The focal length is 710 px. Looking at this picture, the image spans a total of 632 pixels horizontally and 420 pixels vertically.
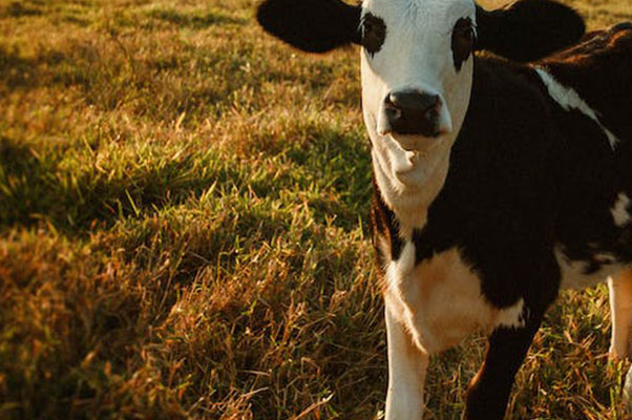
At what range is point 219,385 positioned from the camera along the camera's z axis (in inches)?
115

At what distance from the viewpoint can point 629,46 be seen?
11.1ft

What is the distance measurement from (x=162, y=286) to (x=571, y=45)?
81.2 inches

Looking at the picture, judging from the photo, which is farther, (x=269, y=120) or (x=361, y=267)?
(x=269, y=120)

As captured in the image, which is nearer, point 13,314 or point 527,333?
point 13,314

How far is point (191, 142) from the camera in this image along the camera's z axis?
4719 millimetres

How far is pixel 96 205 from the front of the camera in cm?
379

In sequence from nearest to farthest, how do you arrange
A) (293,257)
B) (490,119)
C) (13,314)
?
(13,314) < (490,119) < (293,257)

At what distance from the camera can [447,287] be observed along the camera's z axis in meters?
2.58

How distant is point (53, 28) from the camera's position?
7.87 m

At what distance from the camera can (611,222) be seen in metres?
3.02

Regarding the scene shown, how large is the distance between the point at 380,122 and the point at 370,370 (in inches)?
62.6

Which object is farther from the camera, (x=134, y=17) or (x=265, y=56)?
(x=134, y=17)

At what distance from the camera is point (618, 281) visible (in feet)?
11.7

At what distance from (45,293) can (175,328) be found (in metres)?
0.64

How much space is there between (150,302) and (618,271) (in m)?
2.06

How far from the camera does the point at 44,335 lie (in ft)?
7.86

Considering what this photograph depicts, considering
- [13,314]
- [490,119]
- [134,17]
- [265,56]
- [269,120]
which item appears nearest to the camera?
[13,314]

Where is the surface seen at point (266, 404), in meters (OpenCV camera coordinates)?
(-0.19, 0.78, 3.03)

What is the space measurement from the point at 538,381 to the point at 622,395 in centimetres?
38

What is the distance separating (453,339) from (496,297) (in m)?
0.26

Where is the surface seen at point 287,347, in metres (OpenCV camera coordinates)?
(-0.11, 0.58, 3.18)

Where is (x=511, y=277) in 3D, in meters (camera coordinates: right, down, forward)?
(0.72, 0.24, 2.57)
